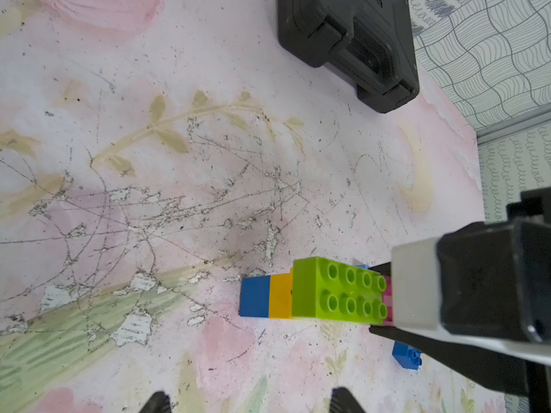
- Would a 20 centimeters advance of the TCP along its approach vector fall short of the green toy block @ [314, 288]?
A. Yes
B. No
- B. No
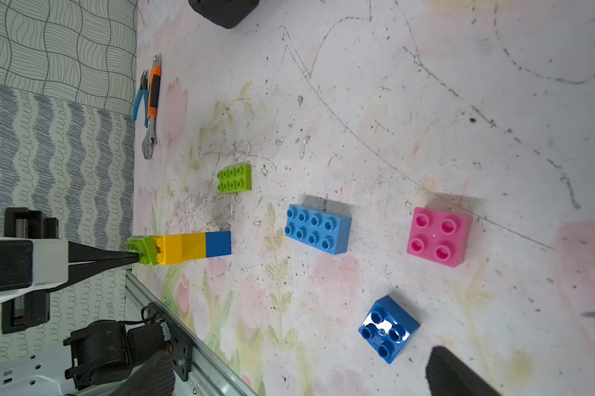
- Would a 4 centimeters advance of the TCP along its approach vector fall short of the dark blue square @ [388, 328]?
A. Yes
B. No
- A. Yes
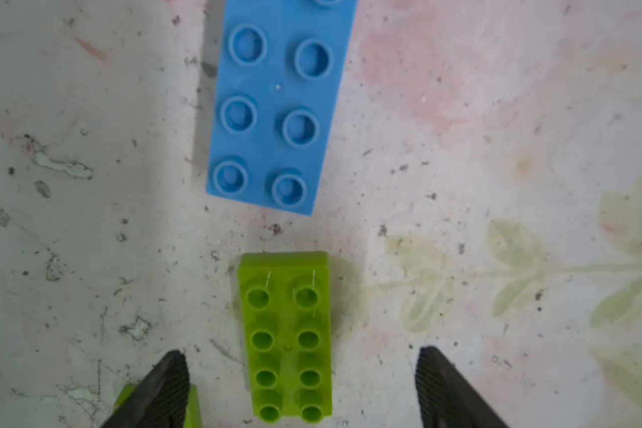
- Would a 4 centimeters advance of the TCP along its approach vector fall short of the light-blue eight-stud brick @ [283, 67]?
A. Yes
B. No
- B. No
